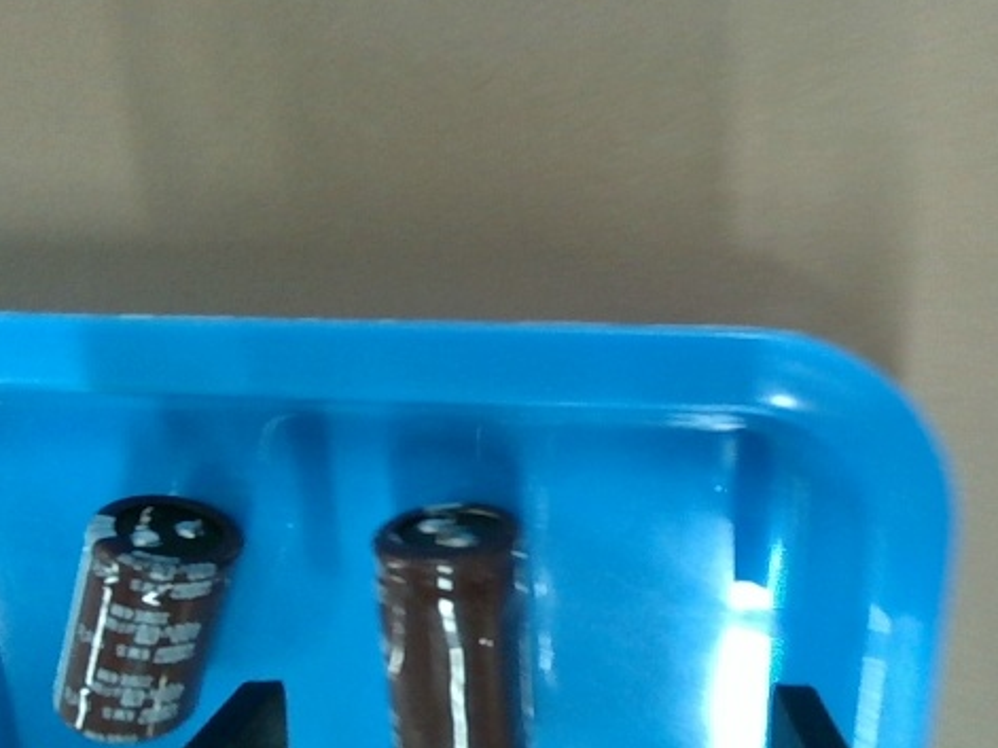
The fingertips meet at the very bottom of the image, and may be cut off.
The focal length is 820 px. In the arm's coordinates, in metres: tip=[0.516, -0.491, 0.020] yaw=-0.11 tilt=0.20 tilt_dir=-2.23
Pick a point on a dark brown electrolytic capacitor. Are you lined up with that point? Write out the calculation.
Dark brown electrolytic capacitor: at (454, 662)
Where the gripper would land: (547, 662)
Gap right in the image ≈ -0.014 m
Gap up in the image ≈ 0.018 m
Image right, in the arm's axes = (cos(yaw), sin(yaw)) = (cos(-0.11), sin(-0.11)) = (0.994, -0.110)
Image up, in the arm's axes = (-sin(yaw), cos(yaw)) = (0.110, 0.994)
Move = gap right · image right + gap up · image up = -0.014 · (0.994, -0.110) + 0.018 · (0.110, 0.994) = (-0.012, 0.019) m
Goal = tip + move = (0.516, -0.491) + (-0.012, 0.019) = (0.504, -0.472) m
Length of the move = √((-0.012)² + 0.019²) = 0.022 m
Lined up (within 0.02 m)? 0.022 ≥ 0.02, so no
